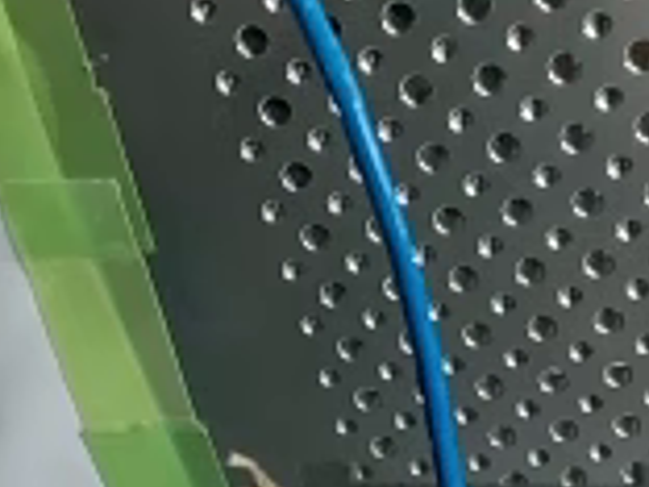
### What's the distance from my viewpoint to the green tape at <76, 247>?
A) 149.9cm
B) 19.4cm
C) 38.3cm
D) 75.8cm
C) 38.3cm

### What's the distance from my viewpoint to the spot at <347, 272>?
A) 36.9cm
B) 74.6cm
A) 36.9cm

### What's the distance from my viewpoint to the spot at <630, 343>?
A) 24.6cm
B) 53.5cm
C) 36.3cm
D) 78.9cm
C) 36.3cm

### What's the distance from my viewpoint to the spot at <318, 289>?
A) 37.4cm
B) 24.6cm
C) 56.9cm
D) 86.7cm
A) 37.4cm

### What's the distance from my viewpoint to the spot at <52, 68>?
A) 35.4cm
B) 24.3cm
A) 35.4cm

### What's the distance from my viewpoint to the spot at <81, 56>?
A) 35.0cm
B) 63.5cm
A) 35.0cm

